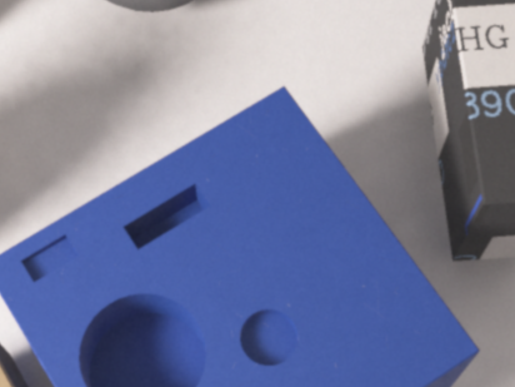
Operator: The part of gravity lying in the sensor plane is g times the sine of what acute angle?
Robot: 22°.
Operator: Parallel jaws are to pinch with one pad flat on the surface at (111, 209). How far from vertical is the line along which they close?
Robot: 0°.
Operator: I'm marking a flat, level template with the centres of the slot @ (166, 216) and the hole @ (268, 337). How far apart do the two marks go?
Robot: 4.8cm.
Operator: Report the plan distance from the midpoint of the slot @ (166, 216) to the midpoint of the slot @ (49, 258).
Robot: 3.7cm.
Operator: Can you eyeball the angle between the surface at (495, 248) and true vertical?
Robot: 0°.
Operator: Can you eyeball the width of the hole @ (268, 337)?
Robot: 1.7cm.
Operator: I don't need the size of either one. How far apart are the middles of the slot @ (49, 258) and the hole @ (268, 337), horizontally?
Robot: 6.9cm.
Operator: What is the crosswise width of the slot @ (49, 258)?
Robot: 0.8cm.
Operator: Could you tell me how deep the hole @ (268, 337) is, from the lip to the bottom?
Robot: 0.5cm.
